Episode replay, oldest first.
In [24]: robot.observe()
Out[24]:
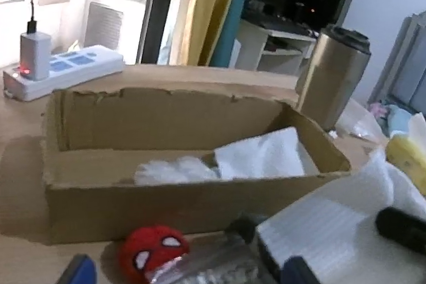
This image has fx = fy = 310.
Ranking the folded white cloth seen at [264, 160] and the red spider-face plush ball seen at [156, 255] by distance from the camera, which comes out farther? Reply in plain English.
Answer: The folded white cloth, I'd say.
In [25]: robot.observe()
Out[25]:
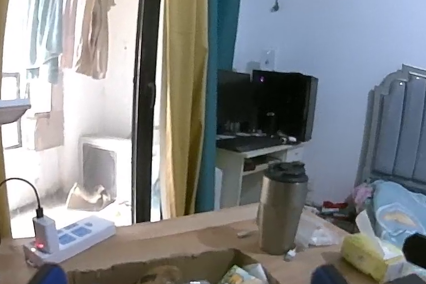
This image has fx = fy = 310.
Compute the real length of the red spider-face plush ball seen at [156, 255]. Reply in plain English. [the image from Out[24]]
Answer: Roughly 49 millimetres at its longest.
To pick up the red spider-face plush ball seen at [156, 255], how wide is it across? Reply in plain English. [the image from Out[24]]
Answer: roughly 33 millimetres
